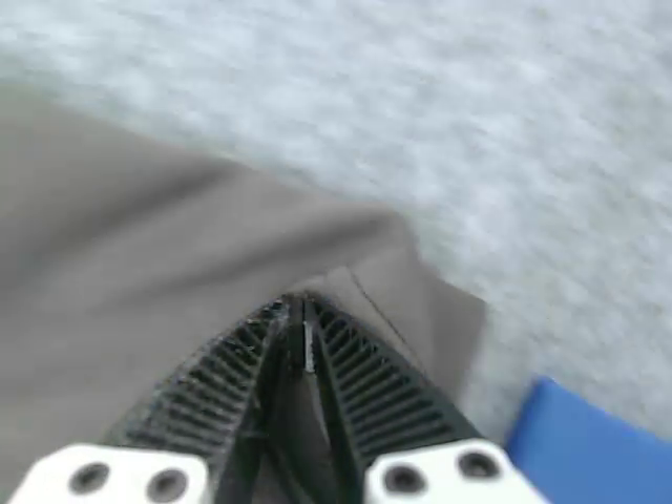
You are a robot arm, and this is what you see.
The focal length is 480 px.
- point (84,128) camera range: 12.4 centimeters
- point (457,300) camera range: 14.1 centimeters
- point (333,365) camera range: 10.5 centimeters
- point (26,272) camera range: 12.5 centimeters
